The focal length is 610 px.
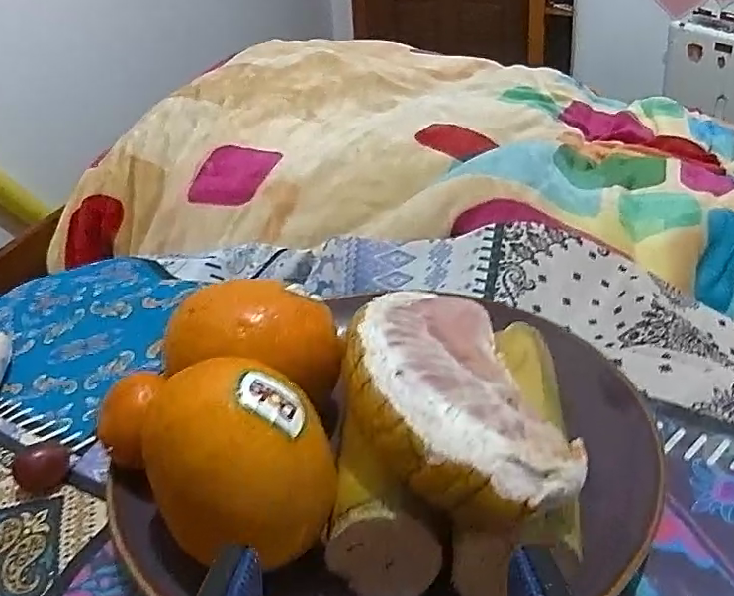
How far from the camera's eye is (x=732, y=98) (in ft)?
4.389

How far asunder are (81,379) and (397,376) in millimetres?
196

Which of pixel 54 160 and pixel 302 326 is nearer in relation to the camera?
pixel 302 326

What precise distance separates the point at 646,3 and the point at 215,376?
1994 mm

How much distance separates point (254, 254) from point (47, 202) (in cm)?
116.9

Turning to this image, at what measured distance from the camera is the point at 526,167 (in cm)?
51.3

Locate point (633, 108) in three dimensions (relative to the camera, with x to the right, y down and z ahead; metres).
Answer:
(0.435, -0.334, 0.924)

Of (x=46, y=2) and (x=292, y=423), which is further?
(x=46, y=2)

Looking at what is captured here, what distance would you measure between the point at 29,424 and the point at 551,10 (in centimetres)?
199.0

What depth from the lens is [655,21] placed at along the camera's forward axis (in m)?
1.649

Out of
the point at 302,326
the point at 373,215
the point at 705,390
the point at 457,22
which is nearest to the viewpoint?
the point at 302,326

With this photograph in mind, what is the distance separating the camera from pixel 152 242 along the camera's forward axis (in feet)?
2.069

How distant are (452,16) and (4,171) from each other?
75.81 inches

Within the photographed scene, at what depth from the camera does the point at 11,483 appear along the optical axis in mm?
221

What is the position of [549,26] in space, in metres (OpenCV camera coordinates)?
(0.588, -0.930, 1.841)

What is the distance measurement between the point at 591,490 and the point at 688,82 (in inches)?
62.37

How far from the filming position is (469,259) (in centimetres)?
42.1

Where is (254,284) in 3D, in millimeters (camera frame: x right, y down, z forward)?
(-41, -6, 222)

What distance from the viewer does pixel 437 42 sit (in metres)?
2.546

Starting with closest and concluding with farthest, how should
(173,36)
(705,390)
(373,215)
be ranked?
1. (705,390)
2. (373,215)
3. (173,36)

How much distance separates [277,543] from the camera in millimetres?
147

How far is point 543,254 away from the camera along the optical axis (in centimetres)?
40.2

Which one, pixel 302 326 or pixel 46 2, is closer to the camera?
pixel 302 326
